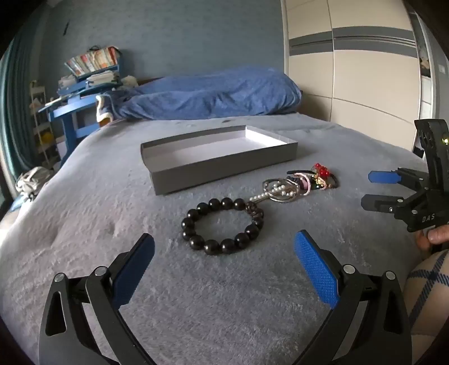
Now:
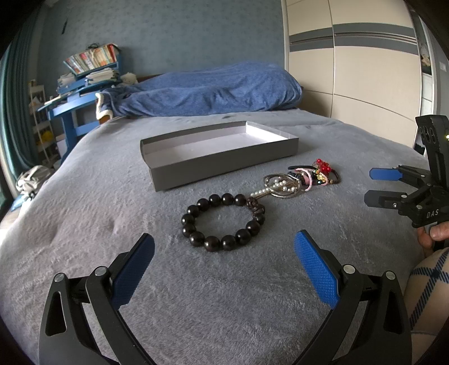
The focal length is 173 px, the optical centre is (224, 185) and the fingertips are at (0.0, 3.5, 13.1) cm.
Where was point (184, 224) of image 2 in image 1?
[184, 228]
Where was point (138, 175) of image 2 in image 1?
[139, 179]
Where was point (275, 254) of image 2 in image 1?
[273, 258]
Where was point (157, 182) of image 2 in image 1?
[157, 186]
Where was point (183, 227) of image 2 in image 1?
[183, 230]
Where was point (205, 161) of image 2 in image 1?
[205, 165]
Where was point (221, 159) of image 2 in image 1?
[221, 163]
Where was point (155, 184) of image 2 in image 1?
[155, 188]
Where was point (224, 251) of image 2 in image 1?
[223, 254]
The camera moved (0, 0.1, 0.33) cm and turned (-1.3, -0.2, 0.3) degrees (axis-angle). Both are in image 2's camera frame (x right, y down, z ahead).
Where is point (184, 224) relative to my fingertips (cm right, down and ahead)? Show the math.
Match in image 1: (184, 228)
Lens distortion: small
Without the rotation = (184, 228) rotated by (1.3, 0.2, -0.3) degrees = (185, 224)
Parallax in x = 185 - 184 = 1 px, too small to triangulate
Depth ~ 16.6 cm
Right of the camera ~ -4.0 cm
Down from the camera ~ 3.9 cm
From the fingertips = (right, down, depth) - fingertips = (-4.0, 3.9, 16.6) - (0.0, 3.5, 13.1) = (-4.0, 0.4, 3.5) cm
Between the fingers? no
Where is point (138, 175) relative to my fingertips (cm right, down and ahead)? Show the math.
Match in image 1: (139, 179)
Lens distortion: small
Without the rotation = (139, 179) rotated by (1.3, 0.2, -0.3) degrees = (140, 176)
Parallax in x = 140 - 138 = 2 px, too small to triangulate
Depth ~ 27.7 cm
Right of the camera ~ -15.0 cm
Down from the camera ~ -1.7 cm
From the fingertips = (right, down, depth) - fingertips = (-15.0, -1.7, 27.7) - (0.0, 3.5, 13.1) = (-15.0, -5.2, 14.6) cm
Between the fingers? no
